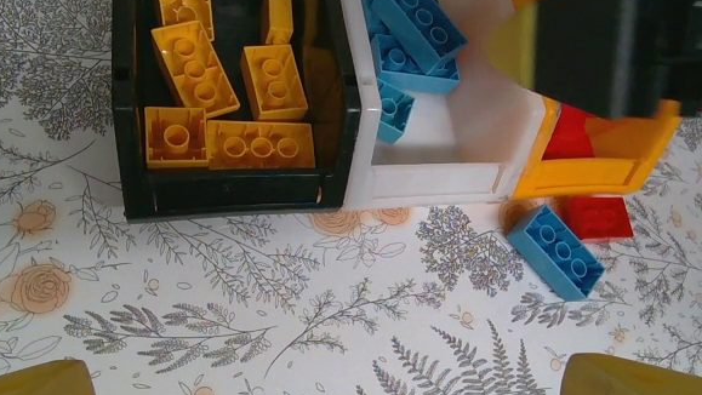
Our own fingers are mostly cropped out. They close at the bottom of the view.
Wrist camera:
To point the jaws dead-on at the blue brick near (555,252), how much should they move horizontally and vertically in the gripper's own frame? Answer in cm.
16.2 cm to the right, then 9.9 cm down.
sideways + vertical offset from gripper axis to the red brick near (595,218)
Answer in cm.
20.3 cm to the right, then 8.8 cm down.
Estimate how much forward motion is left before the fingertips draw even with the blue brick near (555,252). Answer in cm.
Around 20.9 cm.
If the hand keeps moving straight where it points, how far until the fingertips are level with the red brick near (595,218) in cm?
Around 23.9 cm.
